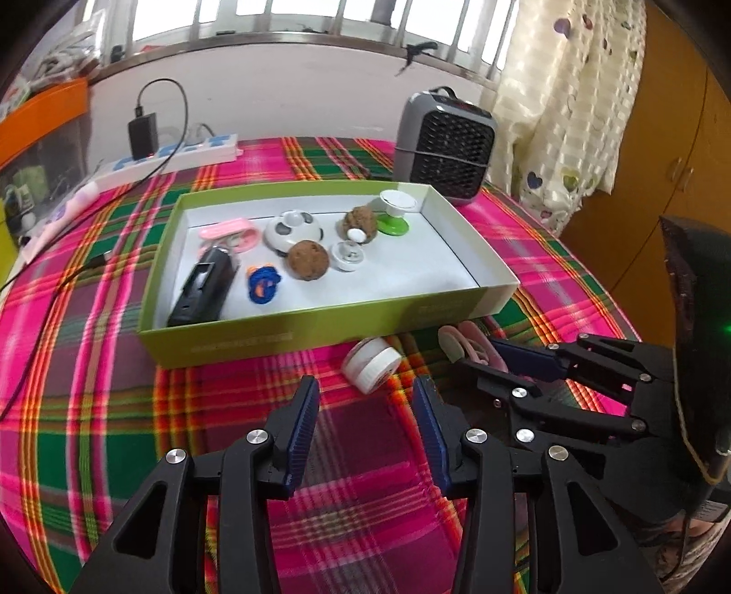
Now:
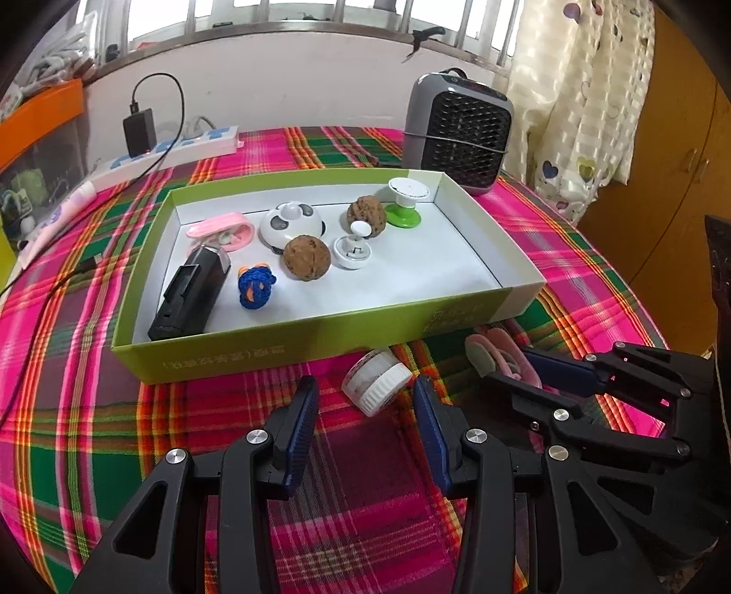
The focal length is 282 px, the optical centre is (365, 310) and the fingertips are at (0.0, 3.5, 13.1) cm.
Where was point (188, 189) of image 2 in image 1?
[198, 195]
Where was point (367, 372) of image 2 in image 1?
[363, 354]
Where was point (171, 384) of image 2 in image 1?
[186, 368]
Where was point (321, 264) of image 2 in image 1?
[322, 265]
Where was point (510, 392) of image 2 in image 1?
[477, 375]
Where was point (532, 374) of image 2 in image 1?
[498, 361]
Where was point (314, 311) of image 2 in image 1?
[315, 304]
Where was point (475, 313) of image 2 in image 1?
[455, 309]
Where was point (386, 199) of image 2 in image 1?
[378, 209]
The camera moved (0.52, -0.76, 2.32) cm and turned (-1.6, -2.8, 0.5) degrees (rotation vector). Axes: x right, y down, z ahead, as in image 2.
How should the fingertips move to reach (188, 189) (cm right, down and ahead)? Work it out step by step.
Same point in image 1: (198, 195)
Lens distortion: too large to triangulate
Depth by eye ≈ 17.0 cm
Right of the camera ≈ -13.5 cm
Down from the camera ≈ -9.2 cm
Offset = (right, down, depth) - fingertips = (-13.5, -9.2, 17.0) - (0.0, 3.5, 13.1) = (-13.5, -12.7, 3.9) cm
Is that point where the fingertips would close? no
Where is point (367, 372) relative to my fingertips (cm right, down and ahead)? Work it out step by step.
Same point in image 1: (363, 354)
Lens distortion: small
Without the rotation = (363, 354) rotated by (1.6, 2.8, -0.5) degrees = (377, 346)
Parallax in y = 346 - 372 = -26 px
Pixels from centre = 346 - 310 = 36 px
Depth = (focal length * move down - pixels from centre * move ahead) / parallax = (282 * (-0.76) - 36 * 2.32) / (-26) = (-214.32 - 83.52) / (-26) = -297.84 / (-26) = 11.5 cm
Right of the camera = (x - centre x) * depth / focal length = (367 - 365) * 11.5 / 282 = 0.1 cm
Down from the camera = (y - centre y) * depth / focal length = (372 - 310) * 11.5 / 282 = 2.5 cm
Offset = (right, down, depth) - fingertips = (0.1, 2.5, 11.5) - (0.0, 3.5, 13.1) = (0.1, -1.0, -1.6) cm
Is that point where the fingertips would close? maybe
